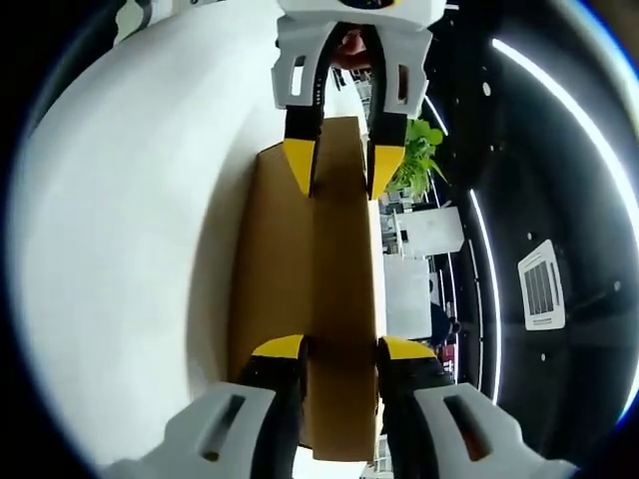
Input: Need to know the nearer one: pixel [166, 247] or pixel [311, 77].
[A] pixel [166, 247]
[B] pixel [311, 77]
Output: [B] pixel [311, 77]
Input: Estimate the real-world distance between pixel [442, 163] and pixel [473, 264].
[A] 2.69 m
[B] 1.83 m
Output: [A] 2.69 m
Input: What's the depth to pixel [442, 163]?
[A] 2.40 m
[B] 4.64 m
Output: [B] 4.64 m
Input: pixel [221, 291] or pixel [473, 264] nearer to camera
[A] pixel [473, 264]
[B] pixel [221, 291]
Output: [B] pixel [221, 291]
Input: Depth reading at pixel [441, 80]?
[A] 6.63 m
[B] 3.09 m
[C] 1.44 m
Output: [B] 3.09 m
